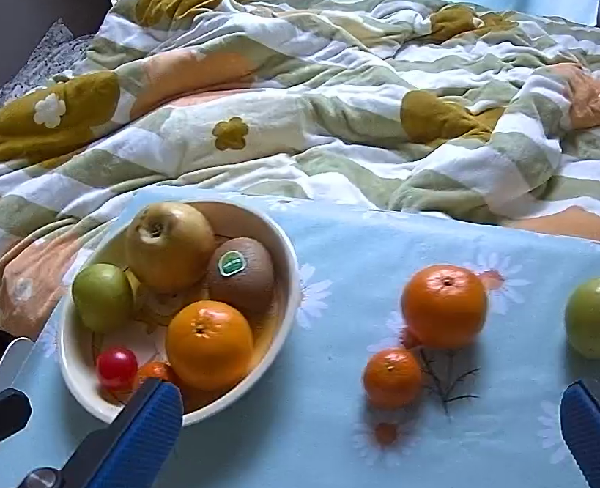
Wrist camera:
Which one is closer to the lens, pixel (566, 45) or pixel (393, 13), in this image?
Pixel (566, 45).
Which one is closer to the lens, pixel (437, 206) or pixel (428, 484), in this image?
Pixel (428, 484).
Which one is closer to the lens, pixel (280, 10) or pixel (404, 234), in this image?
Pixel (404, 234).
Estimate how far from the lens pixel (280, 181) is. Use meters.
~0.659 metres.
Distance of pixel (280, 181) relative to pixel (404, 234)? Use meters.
~0.330 metres.
